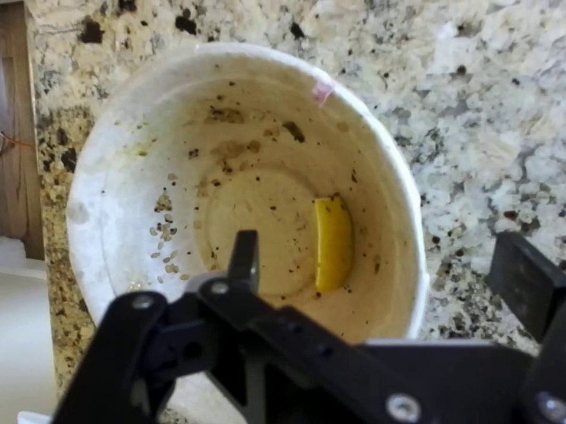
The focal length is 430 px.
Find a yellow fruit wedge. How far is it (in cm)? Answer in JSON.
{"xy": [332, 214], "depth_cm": 24.1}
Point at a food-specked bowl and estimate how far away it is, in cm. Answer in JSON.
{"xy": [232, 137], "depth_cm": 25.1}
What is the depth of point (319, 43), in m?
0.252
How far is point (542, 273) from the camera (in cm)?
13.3
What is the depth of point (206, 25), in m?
0.275
